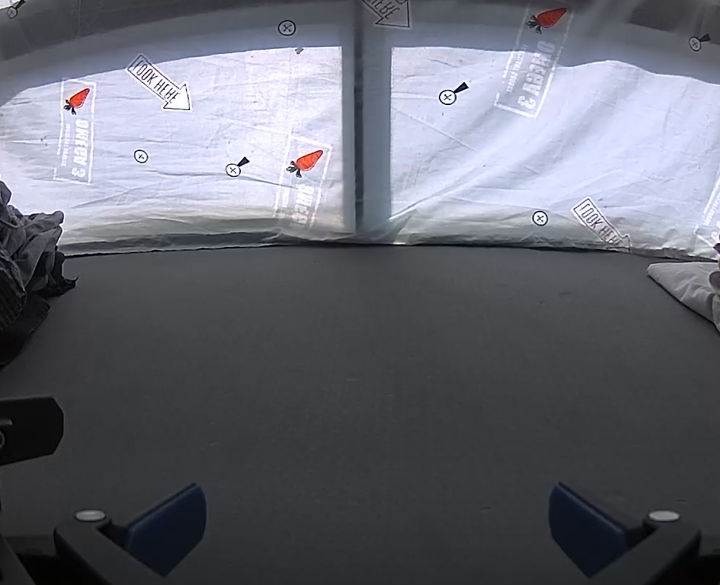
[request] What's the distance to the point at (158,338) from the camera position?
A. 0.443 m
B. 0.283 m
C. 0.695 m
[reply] C
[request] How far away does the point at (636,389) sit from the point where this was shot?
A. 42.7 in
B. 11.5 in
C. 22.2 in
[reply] C
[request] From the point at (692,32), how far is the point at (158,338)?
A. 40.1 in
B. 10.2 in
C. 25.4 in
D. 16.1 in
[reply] A
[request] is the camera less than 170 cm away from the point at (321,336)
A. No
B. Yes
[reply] B
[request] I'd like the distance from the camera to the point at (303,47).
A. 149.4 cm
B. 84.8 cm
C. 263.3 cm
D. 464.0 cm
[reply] B
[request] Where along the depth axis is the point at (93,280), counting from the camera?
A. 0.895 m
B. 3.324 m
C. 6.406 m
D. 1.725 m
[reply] A
